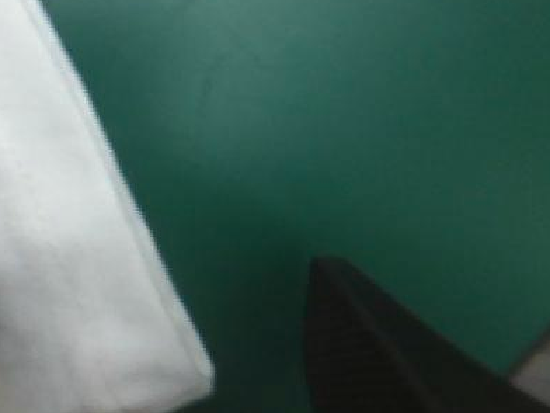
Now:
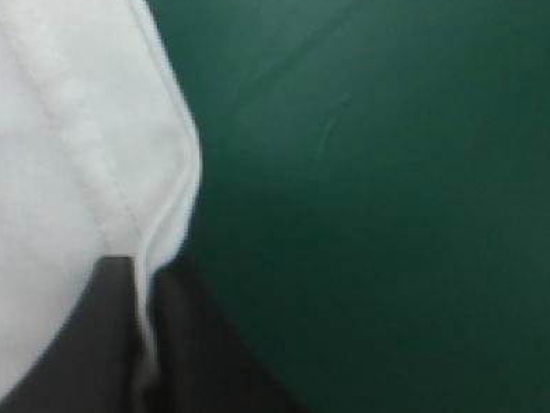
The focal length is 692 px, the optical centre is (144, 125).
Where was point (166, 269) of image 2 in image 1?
on the gripper
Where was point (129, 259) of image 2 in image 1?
moved
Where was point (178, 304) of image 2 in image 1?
on the gripper
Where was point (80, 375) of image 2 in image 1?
on the gripper
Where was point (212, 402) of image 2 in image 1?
on the gripper
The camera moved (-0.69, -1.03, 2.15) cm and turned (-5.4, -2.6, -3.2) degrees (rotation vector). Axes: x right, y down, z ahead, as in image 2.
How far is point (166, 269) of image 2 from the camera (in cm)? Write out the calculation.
Same point in image 1: it moves with the camera, so can't triangulate
Depth ~ 11.0 cm
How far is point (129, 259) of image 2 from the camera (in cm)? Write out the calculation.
Same point in image 1: it moved, so can't triangulate
Depth ~ 11.4 cm
